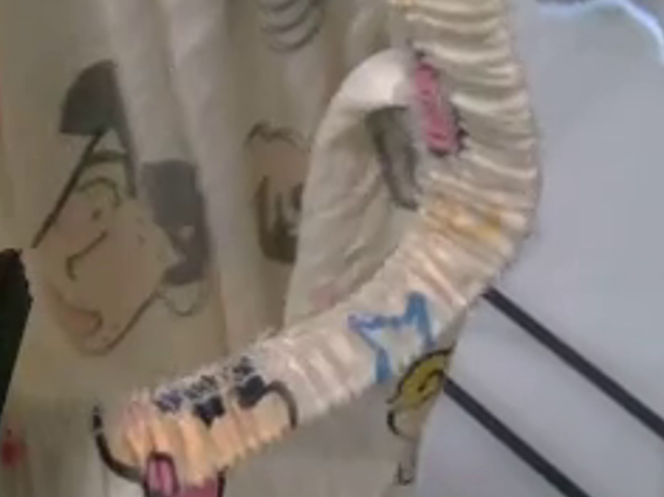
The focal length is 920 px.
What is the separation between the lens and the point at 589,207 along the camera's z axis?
1.317 m

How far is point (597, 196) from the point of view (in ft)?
4.359

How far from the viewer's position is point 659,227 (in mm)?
1291

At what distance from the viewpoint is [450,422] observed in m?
1.143

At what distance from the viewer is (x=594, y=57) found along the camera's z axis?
4.845 ft

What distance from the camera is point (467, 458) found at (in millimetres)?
1115

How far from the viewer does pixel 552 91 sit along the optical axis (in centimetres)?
143.6

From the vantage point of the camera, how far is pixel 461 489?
3.592 feet
